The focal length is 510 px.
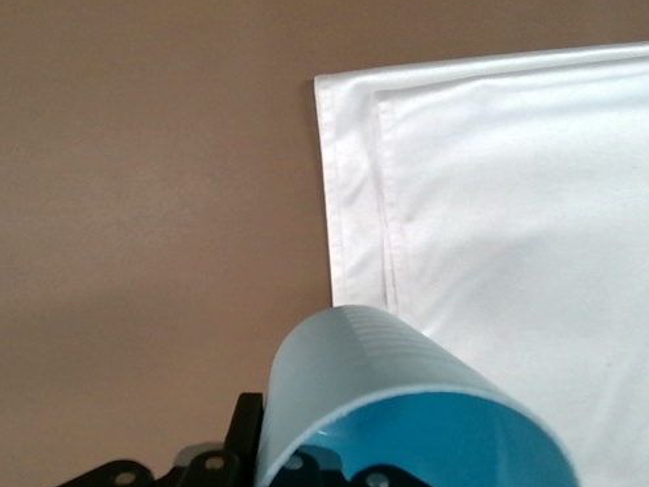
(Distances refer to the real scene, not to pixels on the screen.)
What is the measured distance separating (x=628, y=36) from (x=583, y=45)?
3.4 centimetres

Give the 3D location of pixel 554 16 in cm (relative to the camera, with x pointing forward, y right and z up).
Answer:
(39.1, 17.2, 17.0)

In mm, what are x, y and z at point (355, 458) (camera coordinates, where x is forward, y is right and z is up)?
(201, 12, -84)

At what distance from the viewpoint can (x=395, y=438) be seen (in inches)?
7.79

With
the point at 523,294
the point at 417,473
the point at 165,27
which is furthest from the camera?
the point at 523,294

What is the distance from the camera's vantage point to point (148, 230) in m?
0.388

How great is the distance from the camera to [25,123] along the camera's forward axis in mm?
376

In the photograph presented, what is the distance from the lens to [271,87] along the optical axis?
384 mm

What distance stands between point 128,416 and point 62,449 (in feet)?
0.201

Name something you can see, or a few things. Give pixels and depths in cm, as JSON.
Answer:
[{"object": "cloth", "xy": [558, 254], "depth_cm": 40.5}]

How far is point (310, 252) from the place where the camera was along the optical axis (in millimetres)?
396

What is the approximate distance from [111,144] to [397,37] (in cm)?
23.1

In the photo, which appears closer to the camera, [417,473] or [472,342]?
[417,473]

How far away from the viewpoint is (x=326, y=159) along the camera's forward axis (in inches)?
15.26

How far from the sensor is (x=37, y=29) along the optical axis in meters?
0.370

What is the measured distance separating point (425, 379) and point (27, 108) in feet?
1.221

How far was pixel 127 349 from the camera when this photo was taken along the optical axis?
0.395 m

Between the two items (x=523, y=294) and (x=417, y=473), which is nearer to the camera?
(x=417, y=473)
